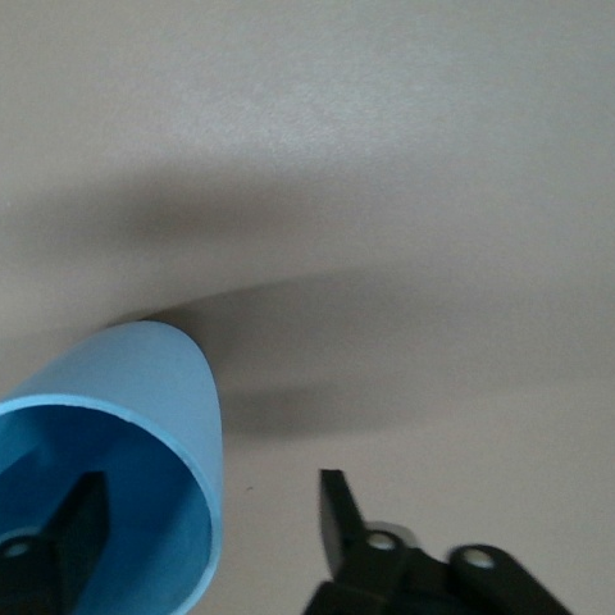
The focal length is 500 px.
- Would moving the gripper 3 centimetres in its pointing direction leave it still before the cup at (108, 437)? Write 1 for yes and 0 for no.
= 1
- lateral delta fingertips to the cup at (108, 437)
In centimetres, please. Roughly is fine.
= 5 to the left
